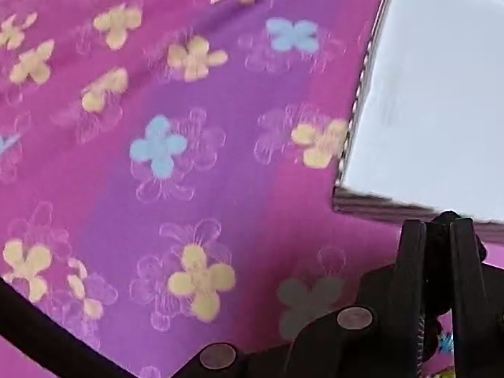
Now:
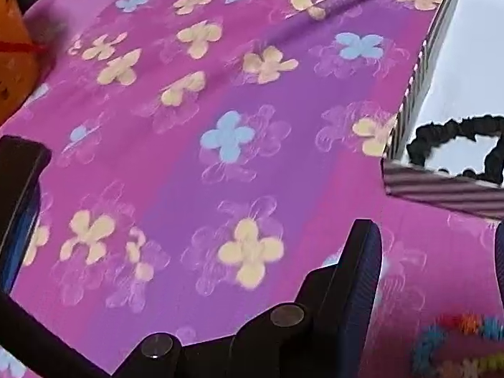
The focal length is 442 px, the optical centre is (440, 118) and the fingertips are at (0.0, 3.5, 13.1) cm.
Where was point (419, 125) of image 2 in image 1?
[360, 132]
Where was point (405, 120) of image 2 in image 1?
[350, 133]
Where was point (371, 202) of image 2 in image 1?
[318, 221]
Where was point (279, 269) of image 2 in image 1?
[234, 298]
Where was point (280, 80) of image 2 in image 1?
[209, 77]
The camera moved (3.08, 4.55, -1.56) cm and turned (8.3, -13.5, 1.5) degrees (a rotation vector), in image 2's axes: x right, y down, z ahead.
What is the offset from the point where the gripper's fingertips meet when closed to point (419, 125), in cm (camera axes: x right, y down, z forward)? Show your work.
Match in image 1: (360, 132)
Lens distortion: small
Without the rotation = (360, 132) rotated by (-8.3, 13.5, -1.5) degrees = (466, 197)
Disparity in y = 197 − 125 = 72 px
Pixels from centre = 197 − 118 = 79 px
Depth = (focal length × move down − pixels from centre × move ahead) / disparity = (442 × 4.55 − 79 × (-1.56)) / 72 = (2011.1 − (-123.24)) / 72 = 2134.34 / 72 = 29.6 cm
Right of the camera = (x − centre x) × depth / focal length = (419 − 440) × 29.6 / 442 = -1.4 cm
Down from the camera = (y − centre y) × depth / focal length = (125 − 118) × 29.6 / 442 = 0.5 cm
Offset = (right, down, depth) − fingertips = (-1.4, 0.5, 29.6) − (0.0, 3.5, 13.1) = (-1.4, -3.0, 16.5) cm
Between the fingers? no
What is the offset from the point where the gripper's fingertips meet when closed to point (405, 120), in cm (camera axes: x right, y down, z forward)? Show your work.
Match in image 1: (350, 133)
Lens distortion: small
Without the rotation = (350, 133) rotated by (-8.3, 13.5, -1.5) degrees = (456, 198)
Disparity in y = 198 − 120 = 78 px
Pixels from centre = 198 − 118 = 80 px
Depth = (focal length × move down − pixels from centre × move ahead) / disparity = (442 × 4.55 − 80 × (-1.56)) / 78 = (2011.1 − (-124.8)) / 78 = 2135.9 / 78 = 27.4 cm
Right of the camera = (x − centre x) × depth / focal length = (405 − 440) × 27.4 / 442 = -2.2 cm
Down from the camera = (y − centre y) × depth / focal length = (120 − 118) × 27.4 / 442 = 0.1 cm
Offset = (right, down, depth) − fingertips = (-2.2, 0.1, 27.4) − (0.0, 3.5, 13.1) = (-2.2, -3.4, 14.3) cm
Between the fingers? no
